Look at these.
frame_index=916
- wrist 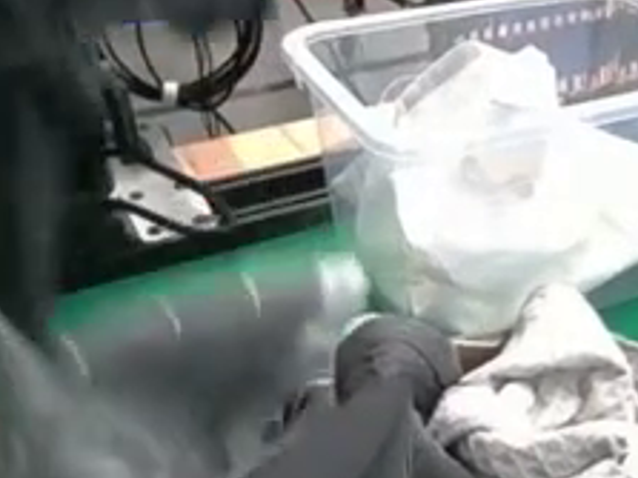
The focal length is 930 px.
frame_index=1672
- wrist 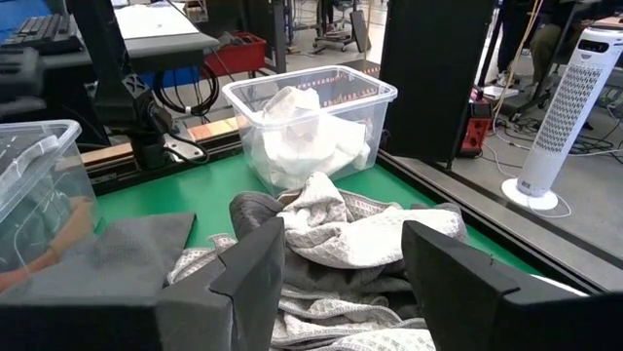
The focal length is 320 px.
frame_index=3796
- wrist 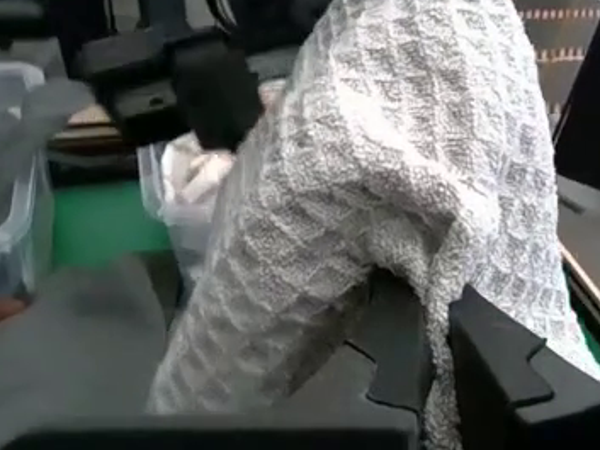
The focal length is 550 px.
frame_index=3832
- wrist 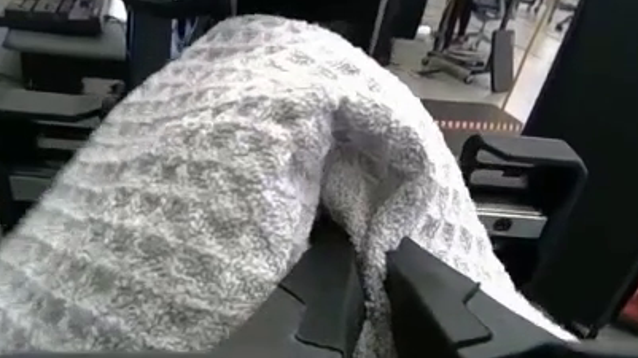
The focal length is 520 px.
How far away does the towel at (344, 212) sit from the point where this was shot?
Around 8.9 centimetres.
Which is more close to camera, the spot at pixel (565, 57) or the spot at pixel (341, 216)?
The spot at pixel (341, 216) is in front.
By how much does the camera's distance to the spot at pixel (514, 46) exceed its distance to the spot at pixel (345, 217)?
The spot at pixel (514, 46) is farther by 458.0 centimetres.
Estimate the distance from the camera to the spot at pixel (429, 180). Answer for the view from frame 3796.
About 9.8 centimetres from the camera.
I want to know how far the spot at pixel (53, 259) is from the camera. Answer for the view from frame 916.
I'd say 25.8 centimetres.
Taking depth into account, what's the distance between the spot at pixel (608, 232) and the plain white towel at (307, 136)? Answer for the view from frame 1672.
About 197.9 centimetres apart.
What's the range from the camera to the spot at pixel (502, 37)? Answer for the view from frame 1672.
Maybe 306.7 centimetres.
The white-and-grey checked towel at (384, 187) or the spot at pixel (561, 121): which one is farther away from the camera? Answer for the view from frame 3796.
The spot at pixel (561, 121) is the farther one.
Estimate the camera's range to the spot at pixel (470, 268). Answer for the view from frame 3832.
Depth: 8.9 centimetres.
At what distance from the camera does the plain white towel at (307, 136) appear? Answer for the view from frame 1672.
Approximately 48.8 centimetres.
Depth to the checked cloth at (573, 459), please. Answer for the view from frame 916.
Somewhere near 27.7 centimetres.
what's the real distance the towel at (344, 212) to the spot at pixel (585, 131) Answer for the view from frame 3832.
My estimate is 187.2 centimetres.
